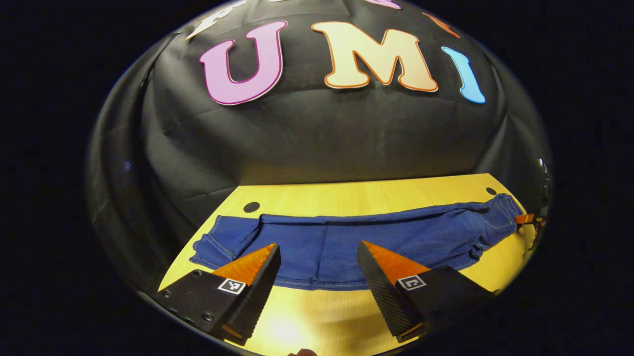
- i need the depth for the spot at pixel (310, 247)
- 303 mm
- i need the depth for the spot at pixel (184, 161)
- 483 mm
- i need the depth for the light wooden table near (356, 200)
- 439 mm
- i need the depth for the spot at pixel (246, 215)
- 433 mm
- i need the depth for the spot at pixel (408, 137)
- 396 mm
